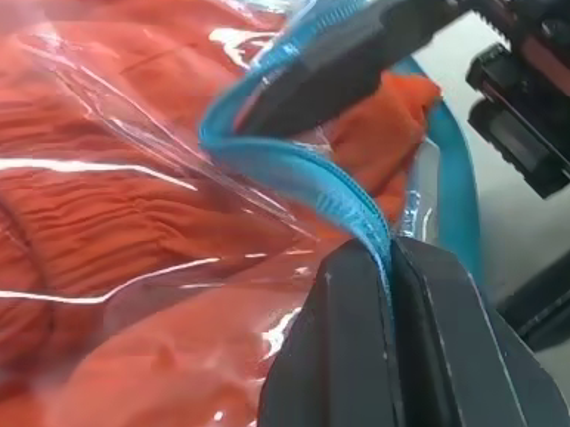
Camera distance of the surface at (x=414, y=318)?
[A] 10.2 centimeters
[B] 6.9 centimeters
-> B
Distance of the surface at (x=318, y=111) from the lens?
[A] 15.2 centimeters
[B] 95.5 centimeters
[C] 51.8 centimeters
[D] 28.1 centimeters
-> A
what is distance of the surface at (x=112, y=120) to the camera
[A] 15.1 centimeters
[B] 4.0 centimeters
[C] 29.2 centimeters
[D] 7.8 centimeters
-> A
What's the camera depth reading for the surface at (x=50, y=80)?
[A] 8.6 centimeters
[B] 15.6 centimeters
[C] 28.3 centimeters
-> B
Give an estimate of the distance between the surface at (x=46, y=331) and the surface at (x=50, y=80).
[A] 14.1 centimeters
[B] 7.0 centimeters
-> B
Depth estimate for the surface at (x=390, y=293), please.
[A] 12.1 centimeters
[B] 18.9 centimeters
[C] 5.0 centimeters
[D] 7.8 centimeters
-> D
